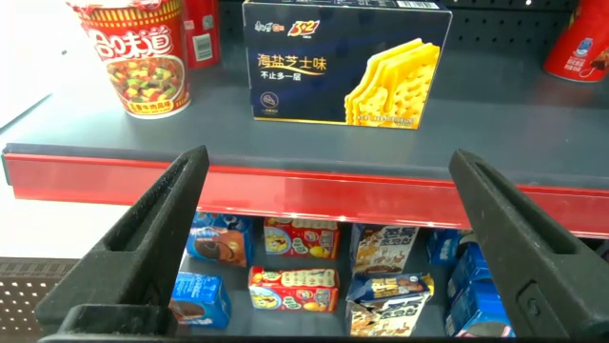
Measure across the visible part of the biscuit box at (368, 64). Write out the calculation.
Real size ≈ 15.1 cm
Opposite edges: (247, 64), (437, 64)
Apparent size = 437 - 247 = 190 px
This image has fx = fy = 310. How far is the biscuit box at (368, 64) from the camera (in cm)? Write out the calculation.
Depth = focal length · real size / apparent size = 310 · 15.1 / 190 = 24.6 cm
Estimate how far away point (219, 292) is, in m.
0.492
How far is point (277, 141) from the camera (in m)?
0.260
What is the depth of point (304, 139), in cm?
26.3
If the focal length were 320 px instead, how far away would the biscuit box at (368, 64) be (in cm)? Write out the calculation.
Depth = focal length · real size / apparent size = 320 · 15.1 / 190 = 25.4 cm
